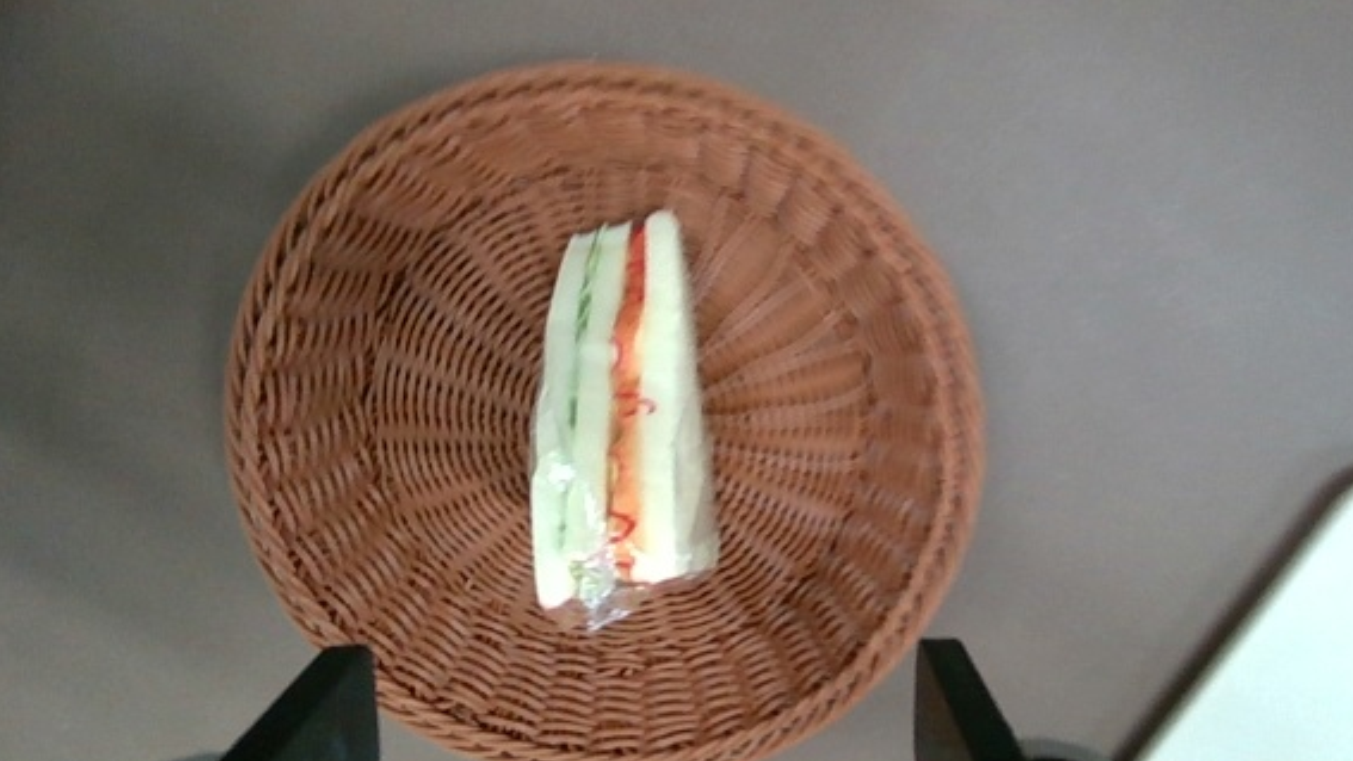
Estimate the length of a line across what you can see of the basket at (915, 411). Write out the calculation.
Actual size ≈ 29.1 cm
Edges: (321, 171), (888, 672)
Apparent size = √((888 - 321)² + (672 - 171)²) = 757 px
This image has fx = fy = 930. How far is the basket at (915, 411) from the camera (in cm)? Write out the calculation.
Depth = focal length · actual size / apparent size = 930 · 29.1 / 757 = 35.8 cm
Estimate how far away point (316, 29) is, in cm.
37.6
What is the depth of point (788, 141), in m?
0.33
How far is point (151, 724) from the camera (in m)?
0.44
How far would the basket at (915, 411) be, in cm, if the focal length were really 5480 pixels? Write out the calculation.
Depth = focal length · actual size / apparent size = 5480 · 29.1 / 757 = 210.7 cm
